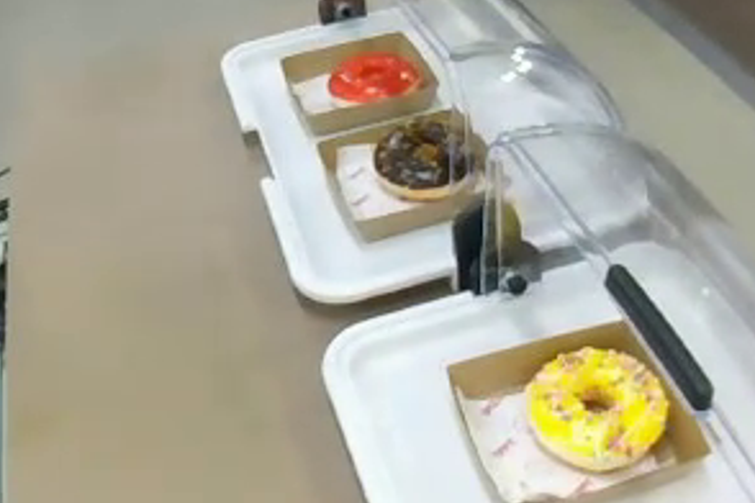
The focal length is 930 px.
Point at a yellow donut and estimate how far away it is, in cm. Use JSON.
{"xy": [597, 401], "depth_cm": 60.1}
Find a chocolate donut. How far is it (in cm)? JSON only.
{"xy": [425, 160], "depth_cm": 81.9}
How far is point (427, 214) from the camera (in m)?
0.775
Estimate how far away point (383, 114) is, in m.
0.896
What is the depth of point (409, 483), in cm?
60.7
